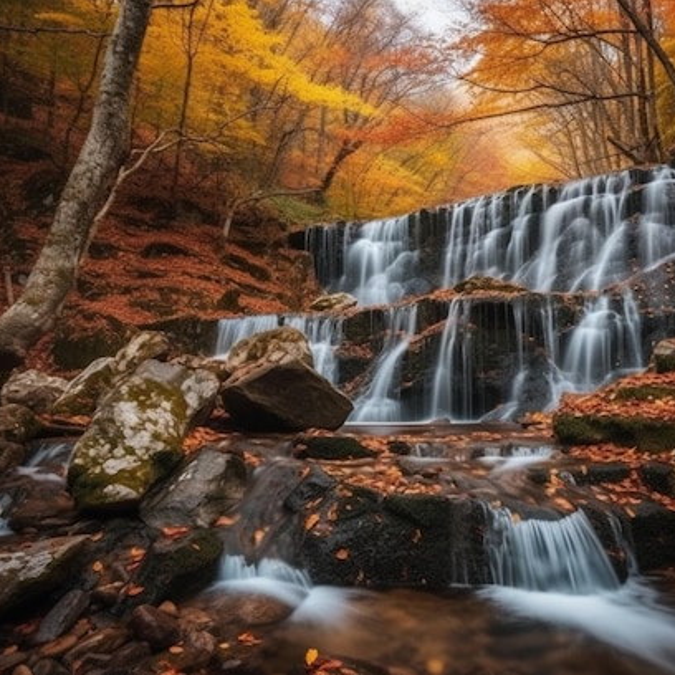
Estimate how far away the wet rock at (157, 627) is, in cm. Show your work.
Endpoints: (130, 616), (178, 638)
Actual size ≈ 31.8 cm
Size in the image = √((178 - 130)² + (638 - 616)²) = 53 px
Focal length ≈ 540 px
Depth = focal length · actual size / size in the image = 540 · 31.8 / 53 = 324.0 cm
